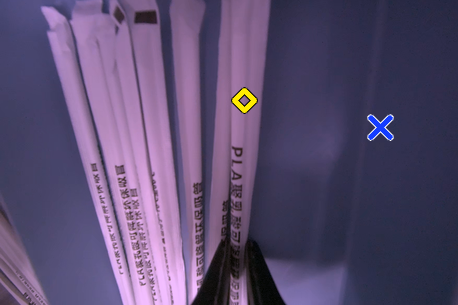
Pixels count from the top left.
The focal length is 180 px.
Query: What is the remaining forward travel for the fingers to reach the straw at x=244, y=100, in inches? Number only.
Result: 0.3
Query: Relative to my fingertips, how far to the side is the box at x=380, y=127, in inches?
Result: right by 2.0
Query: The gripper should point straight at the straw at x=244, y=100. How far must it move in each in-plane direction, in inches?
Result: left by 0.0 / up by 2.9
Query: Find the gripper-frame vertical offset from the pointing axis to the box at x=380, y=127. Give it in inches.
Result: up by 2.6
